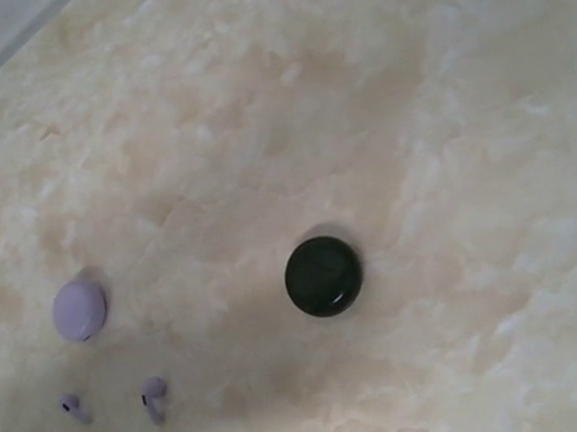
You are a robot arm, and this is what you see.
If I drew a straight line from the spot at (372, 193) to the spot at (326, 148), how long would it be?
a. 0.032 m
b. 0.047 m
c. 0.016 m
d. 0.023 m
b
Depth estimate for the spot at (219, 38), please.
a. 0.229 m
b. 0.422 m
b
The spot at (445, 267) and the spot at (326, 148): which is further from the camera?
a. the spot at (326, 148)
b. the spot at (445, 267)
a
What distance is the spot at (159, 428) from the camera at?
a. 0.191 m
b. 0.048 m
c. 0.380 m
d. 0.096 m
c
Estimate depth: the spot at (372, 193).
a. 0.174 m
b. 0.644 m
c. 0.335 m
c
